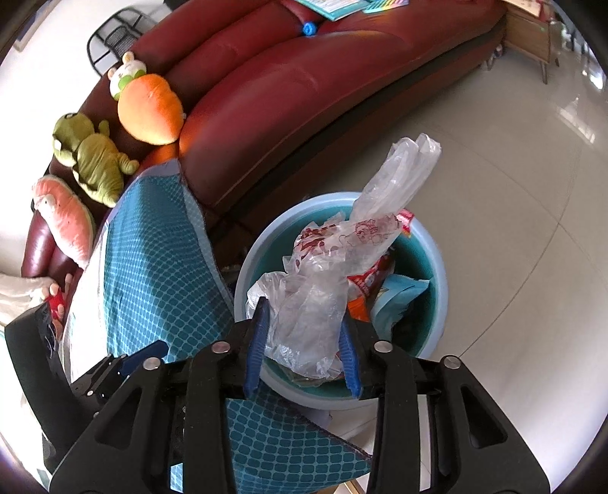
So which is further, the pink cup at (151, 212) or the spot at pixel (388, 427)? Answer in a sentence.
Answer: I can't see the pink cup here.
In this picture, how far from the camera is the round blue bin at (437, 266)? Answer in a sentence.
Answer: The round blue bin at (437, 266) lies at roughly 18.6 cm from the camera.
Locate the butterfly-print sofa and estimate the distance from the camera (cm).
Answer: This image doesn't seem to have a butterfly-print sofa in it.
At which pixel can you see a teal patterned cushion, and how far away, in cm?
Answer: (152, 266), 28.6 cm
